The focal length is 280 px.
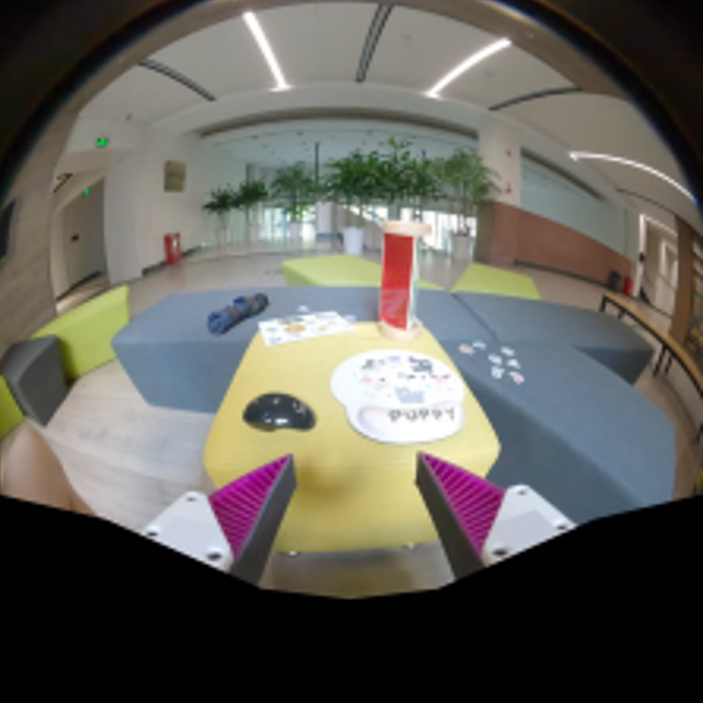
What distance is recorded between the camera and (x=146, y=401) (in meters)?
0.933

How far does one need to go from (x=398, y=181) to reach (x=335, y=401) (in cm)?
427.4

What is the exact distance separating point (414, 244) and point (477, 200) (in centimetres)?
476.3

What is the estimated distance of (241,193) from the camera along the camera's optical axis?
5336mm

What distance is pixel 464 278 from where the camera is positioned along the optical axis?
136.4 centimetres

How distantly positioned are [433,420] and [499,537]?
0.291 m

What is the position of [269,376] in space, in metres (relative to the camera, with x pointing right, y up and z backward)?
(-0.144, -0.044, -0.471)

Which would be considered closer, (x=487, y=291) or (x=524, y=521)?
(x=524, y=521)

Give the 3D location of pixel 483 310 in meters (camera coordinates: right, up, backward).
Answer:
(0.501, 0.154, -0.952)

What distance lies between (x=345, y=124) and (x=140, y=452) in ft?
22.623

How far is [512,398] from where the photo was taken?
0.498 m

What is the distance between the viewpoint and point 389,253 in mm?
546

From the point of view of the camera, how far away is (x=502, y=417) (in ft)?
1.702

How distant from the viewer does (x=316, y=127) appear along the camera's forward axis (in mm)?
4771

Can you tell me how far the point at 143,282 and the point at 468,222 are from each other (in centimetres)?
594.1

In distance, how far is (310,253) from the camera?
4.346 m

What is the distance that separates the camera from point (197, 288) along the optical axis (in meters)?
2.739

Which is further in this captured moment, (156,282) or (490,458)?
(156,282)

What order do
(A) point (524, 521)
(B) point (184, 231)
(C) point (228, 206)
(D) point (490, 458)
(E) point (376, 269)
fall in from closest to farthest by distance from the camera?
(A) point (524, 521), (D) point (490, 458), (E) point (376, 269), (B) point (184, 231), (C) point (228, 206)

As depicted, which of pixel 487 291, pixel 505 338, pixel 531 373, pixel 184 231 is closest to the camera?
pixel 531 373

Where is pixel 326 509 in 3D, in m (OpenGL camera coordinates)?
(-0.037, -0.235, -0.363)

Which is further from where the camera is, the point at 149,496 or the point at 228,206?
the point at 228,206

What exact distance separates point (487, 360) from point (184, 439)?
100.0cm
